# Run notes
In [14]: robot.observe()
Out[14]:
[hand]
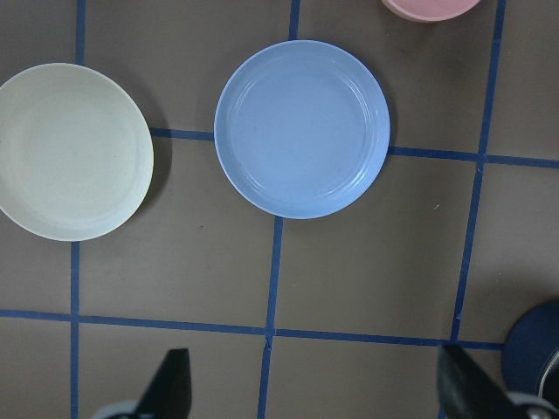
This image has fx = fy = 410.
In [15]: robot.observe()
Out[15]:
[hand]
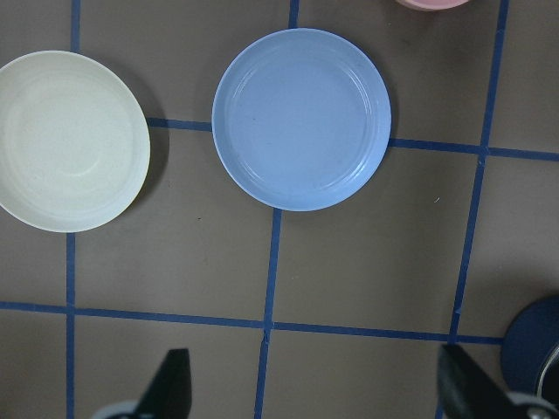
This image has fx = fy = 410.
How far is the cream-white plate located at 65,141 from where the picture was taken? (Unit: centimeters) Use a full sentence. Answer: The estimated depth of the cream-white plate located at 65,141 from the camera is 47 centimetres.
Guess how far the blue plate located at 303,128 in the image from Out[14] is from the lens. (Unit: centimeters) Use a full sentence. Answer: The blue plate located at 303,128 in the image from Out[14] lies at roughly 48 centimetres from the camera.
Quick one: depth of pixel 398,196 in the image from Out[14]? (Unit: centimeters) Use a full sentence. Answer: Relative to the camera, pixel 398,196 in the image from Out[14] sits at a depth of 50 centimetres.
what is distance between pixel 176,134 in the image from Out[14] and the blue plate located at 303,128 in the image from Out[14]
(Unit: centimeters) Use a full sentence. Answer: The distance separating pixel 176,134 in the image from Out[14] and the blue plate located at 303,128 in the image from Out[14] is roughly 15 centimetres.
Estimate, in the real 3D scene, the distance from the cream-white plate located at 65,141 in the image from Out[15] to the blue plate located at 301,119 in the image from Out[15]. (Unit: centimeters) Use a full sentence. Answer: The direct distance between the cream-white plate located at 65,141 in the image from Out[15] and the blue plate located at 301,119 in the image from Out[15] works out to 28 centimetres.
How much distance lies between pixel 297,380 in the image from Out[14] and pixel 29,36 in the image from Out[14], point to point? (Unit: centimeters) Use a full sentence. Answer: The straight-line distance between pixel 297,380 in the image from Out[14] and pixel 29,36 in the image from Out[14] is 53 centimetres.
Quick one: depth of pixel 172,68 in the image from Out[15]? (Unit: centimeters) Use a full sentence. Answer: The depth of pixel 172,68 in the image from Out[15] is 47 centimetres.
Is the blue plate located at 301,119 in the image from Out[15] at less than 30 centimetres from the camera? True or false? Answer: False
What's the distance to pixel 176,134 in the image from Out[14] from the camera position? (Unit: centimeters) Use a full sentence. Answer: Seen from the camera, pixel 176,134 in the image from Out[14] lies at a depth of 49 centimetres.
